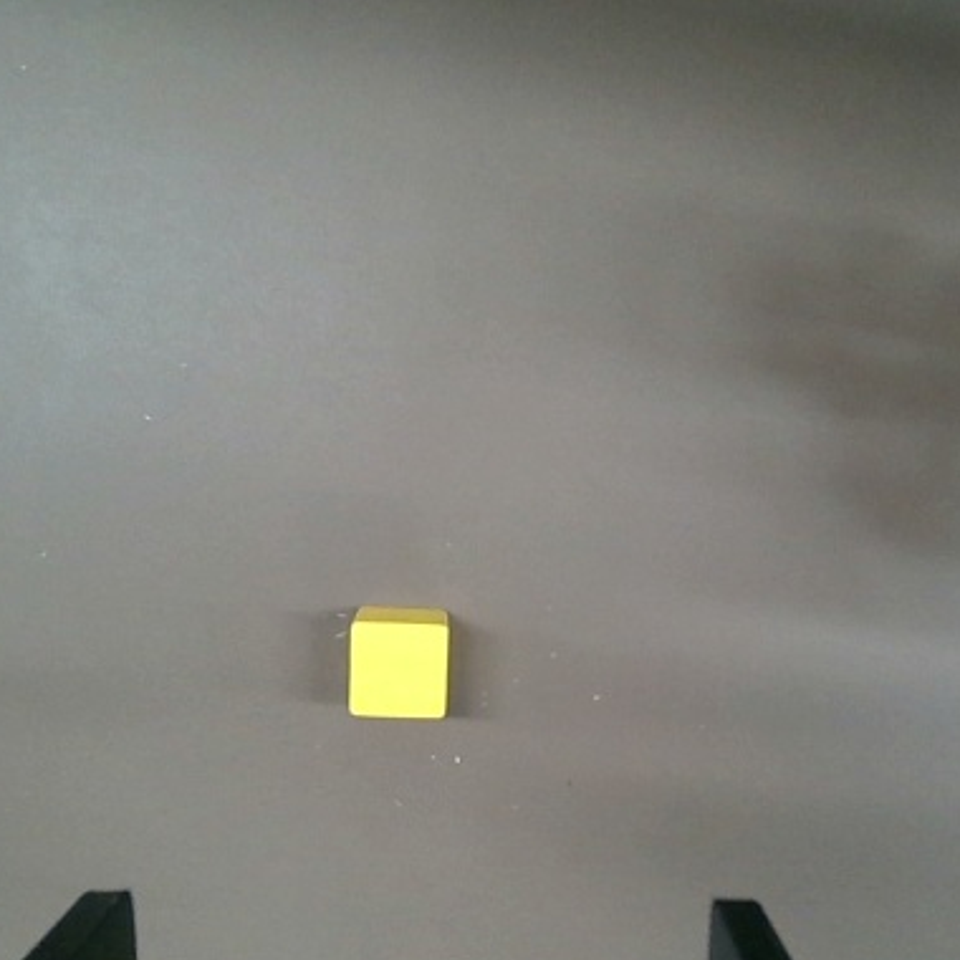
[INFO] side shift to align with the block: 3.6 centimetres to the left
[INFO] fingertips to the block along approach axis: 33.7 centimetres
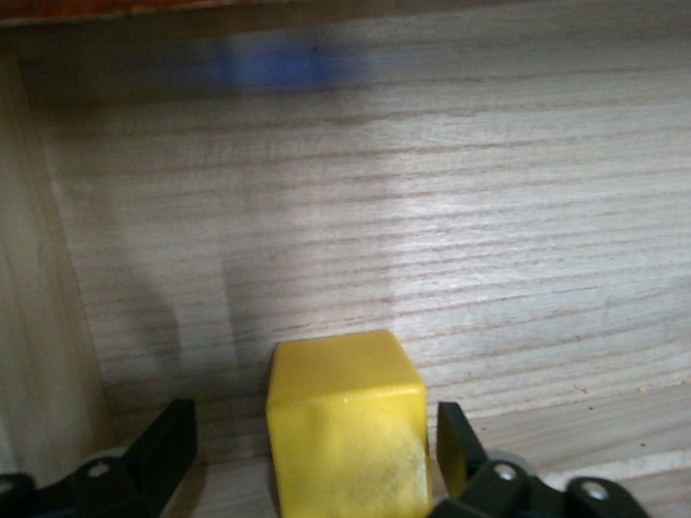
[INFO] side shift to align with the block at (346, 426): 1.0 centimetres to the right
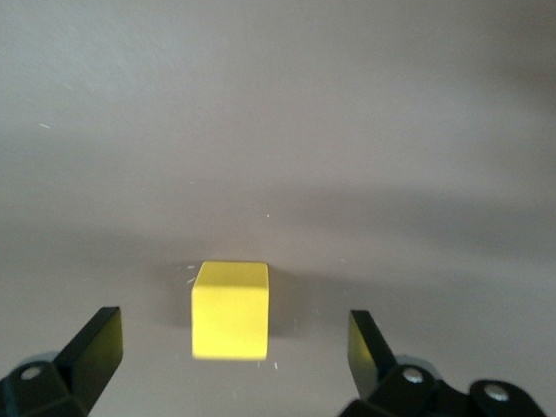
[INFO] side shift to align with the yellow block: 1.0 centimetres to the left
